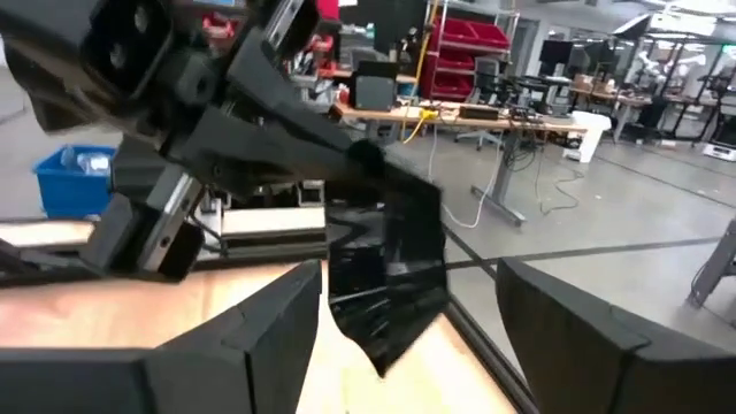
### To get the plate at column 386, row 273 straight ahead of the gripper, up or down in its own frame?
down

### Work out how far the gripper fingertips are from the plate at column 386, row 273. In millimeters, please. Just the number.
43

